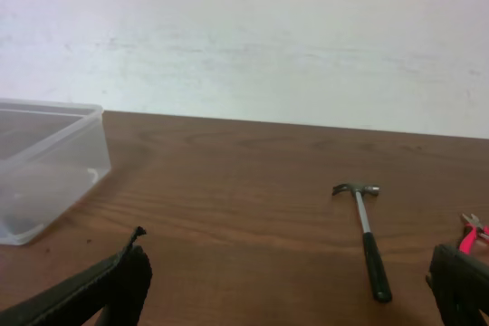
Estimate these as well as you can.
With respect to the gripper, is the container @ (55, 162) located on the left or on the right?
A: right
B: left
B: left
With respect to the gripper, is the hammer @ (359, 189) located on the left or on the right?
A: right
B: left
A: right
If we only count the gripper's forward direction, how far is the hammer @ (359, 189) from the fingertips?
A: 7.1 cm
B: 14.3 cm
C: 28.7 cm
C: 28.7 cm
Teleop check — nudging the hand 45 cm forward, would it still be short of the container @ (55, 162)?
A: No
B: Yes
A: No
